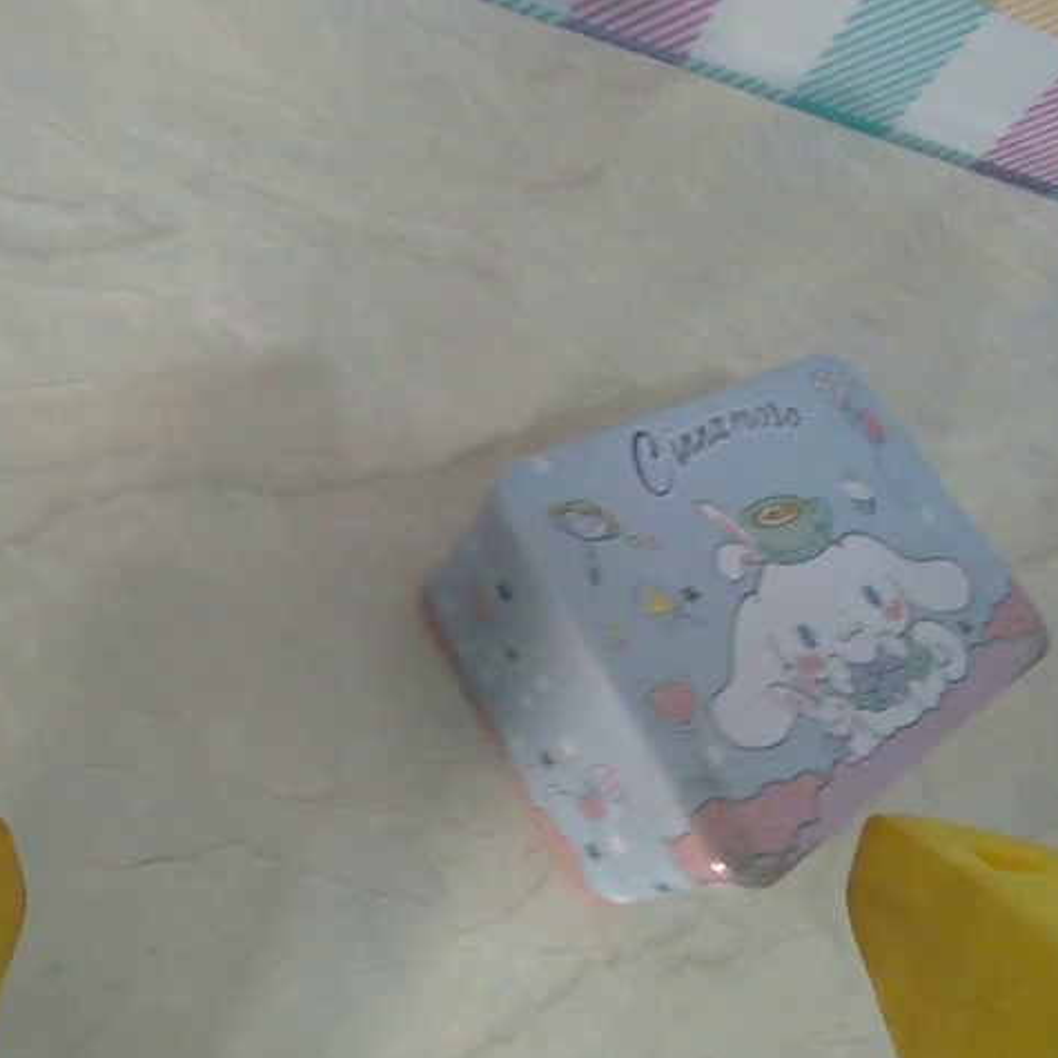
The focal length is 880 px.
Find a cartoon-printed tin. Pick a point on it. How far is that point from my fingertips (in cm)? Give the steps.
Where the fingertips would meet: at (435, 866), depth ~ 9.3 cm
Cartoon-printed tin: at (716, 615), depth ~ 24.9 cm
Ahead = object depth - fingertip depth = 24.9 - 9.3 = 15.6 cm
Right of the fingertips ~ 8.1 cm
Down from the fingertips ~ -1.2 cm
Total distance = sqrt(ahead**2 + right**2 + down**2) = sqrt(15.6**2 + 8.1**2 + (-1.2)**2) = 17.6 cm
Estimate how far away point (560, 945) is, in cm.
26.5
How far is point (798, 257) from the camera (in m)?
0.492
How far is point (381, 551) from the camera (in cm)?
30.9
